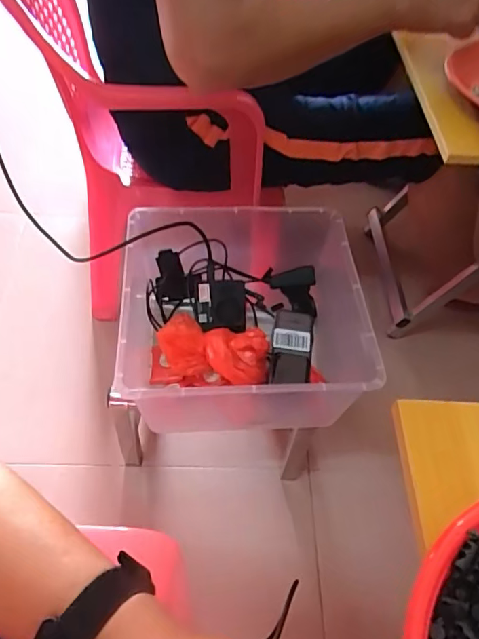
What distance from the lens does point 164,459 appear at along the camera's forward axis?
0.88 metres

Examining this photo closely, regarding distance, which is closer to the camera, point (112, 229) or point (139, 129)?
point (139, 129)

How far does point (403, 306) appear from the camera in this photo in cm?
107.4

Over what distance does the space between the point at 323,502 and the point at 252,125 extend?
1.986ft

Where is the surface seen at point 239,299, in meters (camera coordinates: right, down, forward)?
(0.000, -0.028, 0.734)

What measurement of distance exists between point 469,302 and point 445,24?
68.0cm

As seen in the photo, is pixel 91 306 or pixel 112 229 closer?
pixel 112 229

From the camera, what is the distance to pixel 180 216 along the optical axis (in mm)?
740

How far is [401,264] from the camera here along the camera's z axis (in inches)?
48.87

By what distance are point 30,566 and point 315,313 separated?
0.62 m

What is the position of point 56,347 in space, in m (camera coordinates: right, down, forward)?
(-0.382, 0.059, 1.099)

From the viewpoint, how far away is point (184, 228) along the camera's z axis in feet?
2.40

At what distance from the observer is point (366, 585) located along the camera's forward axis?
829 mm

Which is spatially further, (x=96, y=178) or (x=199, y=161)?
(x=96, y=178)

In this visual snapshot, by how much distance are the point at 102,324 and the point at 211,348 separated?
432mm

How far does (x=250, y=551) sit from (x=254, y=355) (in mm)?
384

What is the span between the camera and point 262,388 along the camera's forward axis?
0.57 metres

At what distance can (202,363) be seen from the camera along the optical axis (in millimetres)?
701

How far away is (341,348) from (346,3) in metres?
0.44

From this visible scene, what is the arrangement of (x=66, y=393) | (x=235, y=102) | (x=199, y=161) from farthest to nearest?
(x=66, y=393), (x=199, y=161), (x=235, y=102)

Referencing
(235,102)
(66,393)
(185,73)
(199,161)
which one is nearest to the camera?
(185,73)

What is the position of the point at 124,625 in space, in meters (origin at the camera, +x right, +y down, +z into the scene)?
(-0.054, 0.145, 0.250)

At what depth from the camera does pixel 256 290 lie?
0.83 m
